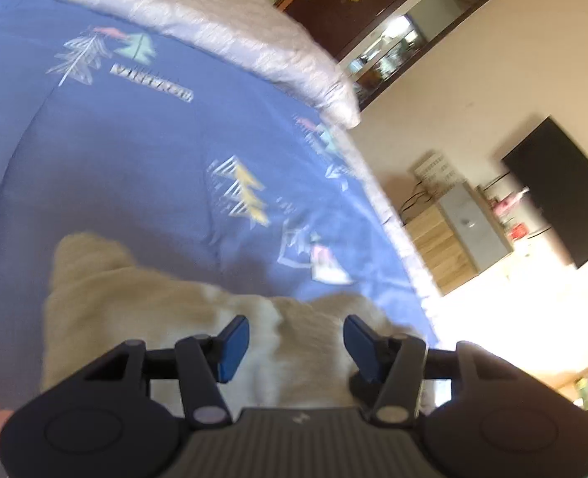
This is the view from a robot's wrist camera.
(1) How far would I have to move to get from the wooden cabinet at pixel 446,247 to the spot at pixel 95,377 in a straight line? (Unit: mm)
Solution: Straight line: 1389 mm.
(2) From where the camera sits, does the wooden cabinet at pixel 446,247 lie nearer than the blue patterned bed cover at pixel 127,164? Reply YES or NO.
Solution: NO
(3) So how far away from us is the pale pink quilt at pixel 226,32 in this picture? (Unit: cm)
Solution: The pale pink quilt at pixel 226,32 sits about 66.9 cm away.
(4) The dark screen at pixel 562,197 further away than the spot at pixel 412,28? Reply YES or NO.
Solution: NO
